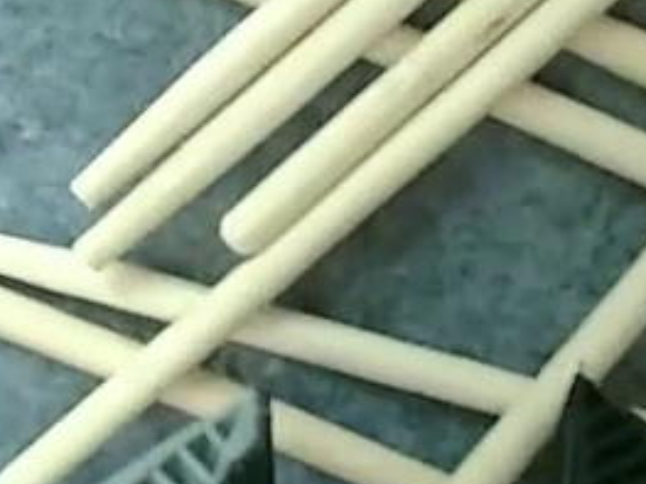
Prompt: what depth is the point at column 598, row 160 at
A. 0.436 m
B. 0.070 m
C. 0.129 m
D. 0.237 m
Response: C

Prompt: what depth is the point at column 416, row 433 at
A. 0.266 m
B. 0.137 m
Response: B

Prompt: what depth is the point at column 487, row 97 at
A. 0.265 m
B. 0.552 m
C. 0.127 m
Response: C

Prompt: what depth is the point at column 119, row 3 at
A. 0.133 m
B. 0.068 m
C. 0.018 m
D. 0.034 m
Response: A

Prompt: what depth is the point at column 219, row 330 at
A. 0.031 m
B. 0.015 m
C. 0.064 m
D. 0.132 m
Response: D

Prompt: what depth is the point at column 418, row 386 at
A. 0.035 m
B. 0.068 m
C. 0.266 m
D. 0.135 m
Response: D

